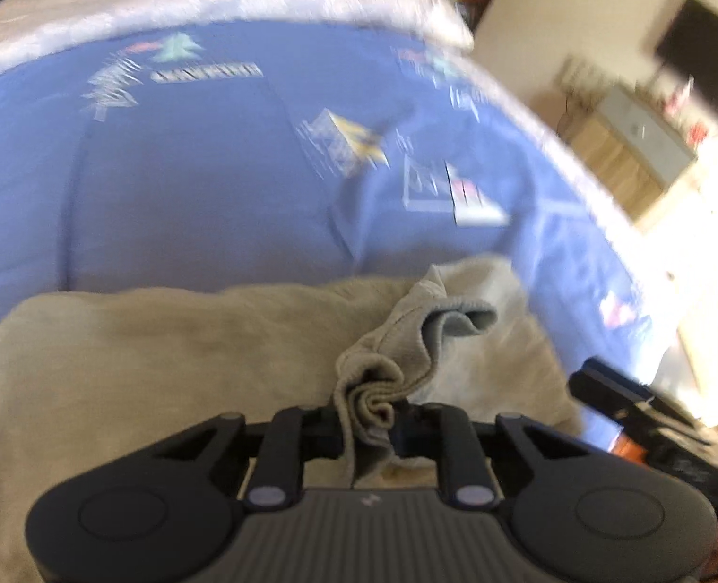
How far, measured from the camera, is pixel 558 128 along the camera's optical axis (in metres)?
1.337

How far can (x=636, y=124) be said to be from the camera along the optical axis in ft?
2.478

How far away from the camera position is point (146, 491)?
0.052 meters

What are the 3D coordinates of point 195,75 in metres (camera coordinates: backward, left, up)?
(-0.399, 0.240, 0.316)

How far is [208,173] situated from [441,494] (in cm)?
32.1

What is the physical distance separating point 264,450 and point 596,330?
14.59 inches

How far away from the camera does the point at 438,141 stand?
437mm

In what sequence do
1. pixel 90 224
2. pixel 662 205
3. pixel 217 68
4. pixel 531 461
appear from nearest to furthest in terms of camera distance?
pixel 531 461 → pixel 90 224 → pixel 217 68 → pixel 662 205

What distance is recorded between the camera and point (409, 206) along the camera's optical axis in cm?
33.7

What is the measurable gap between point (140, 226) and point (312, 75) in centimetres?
37.6

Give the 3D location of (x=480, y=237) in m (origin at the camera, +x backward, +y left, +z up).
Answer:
(-0.342, -0.124, 0.056)

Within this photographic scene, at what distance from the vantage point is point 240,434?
0.086 meters

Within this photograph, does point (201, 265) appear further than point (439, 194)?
No

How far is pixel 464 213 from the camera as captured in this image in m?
0.358

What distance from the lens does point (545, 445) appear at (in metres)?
0.078

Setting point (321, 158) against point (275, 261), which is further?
point (321, 158)

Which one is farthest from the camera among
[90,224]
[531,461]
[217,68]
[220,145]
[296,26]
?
[296,26]

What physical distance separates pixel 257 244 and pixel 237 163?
108 mm

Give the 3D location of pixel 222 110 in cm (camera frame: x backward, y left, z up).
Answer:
(-35.9, 16.6, 21.9)

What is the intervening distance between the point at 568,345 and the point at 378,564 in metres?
0.320

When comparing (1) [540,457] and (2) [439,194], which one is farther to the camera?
(2) [439,194]

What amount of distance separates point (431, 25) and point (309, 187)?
0.776 m

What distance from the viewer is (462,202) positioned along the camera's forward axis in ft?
1.209
